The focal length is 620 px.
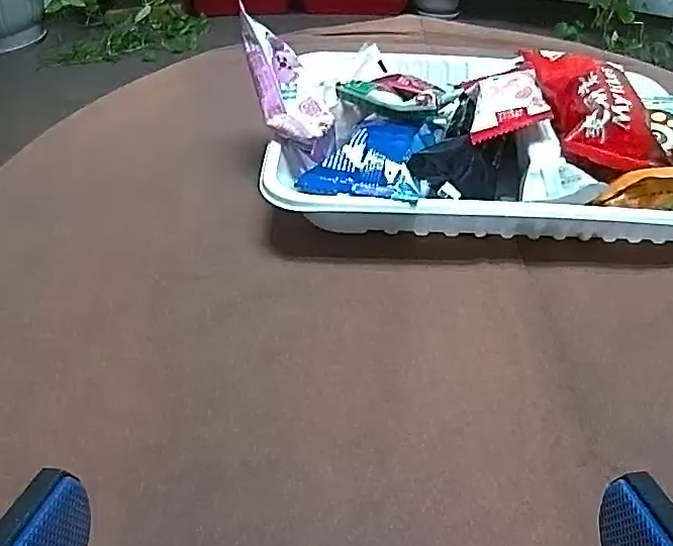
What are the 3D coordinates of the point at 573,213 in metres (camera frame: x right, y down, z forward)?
(0.106, -0.027, 0.263)

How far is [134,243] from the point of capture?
280 millimetres

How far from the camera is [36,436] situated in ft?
0.655

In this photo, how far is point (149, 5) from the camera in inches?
71.16

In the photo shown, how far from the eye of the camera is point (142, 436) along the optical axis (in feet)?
0.654

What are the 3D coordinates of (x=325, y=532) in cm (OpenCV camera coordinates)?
(-0.3, 7.7, 17.3)

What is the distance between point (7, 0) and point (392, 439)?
233.4cm

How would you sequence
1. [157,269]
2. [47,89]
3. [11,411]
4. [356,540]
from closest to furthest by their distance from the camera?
[356,540] < [11,411] < [157,269] < [47,89]

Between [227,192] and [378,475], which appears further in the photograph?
[227,192]

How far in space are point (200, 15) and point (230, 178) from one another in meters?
1.985

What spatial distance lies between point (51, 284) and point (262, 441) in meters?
0.131

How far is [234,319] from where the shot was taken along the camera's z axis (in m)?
0.239

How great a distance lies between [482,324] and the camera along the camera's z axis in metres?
0.232

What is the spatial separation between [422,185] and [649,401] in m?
0.148

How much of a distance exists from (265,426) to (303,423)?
0.042 ft

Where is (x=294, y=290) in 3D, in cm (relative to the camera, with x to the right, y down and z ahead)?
(-1.7, 0.7, 25.2)

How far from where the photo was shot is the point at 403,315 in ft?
0.781

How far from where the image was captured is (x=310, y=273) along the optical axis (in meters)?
0.259

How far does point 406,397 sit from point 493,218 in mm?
99

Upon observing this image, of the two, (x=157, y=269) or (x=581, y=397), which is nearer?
(x=581, y=397)

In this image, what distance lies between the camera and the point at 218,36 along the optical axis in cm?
192.3

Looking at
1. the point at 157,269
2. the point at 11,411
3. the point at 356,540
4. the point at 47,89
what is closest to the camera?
the point at 356,540

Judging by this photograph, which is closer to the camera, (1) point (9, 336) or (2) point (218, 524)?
(2) point (218, 524)
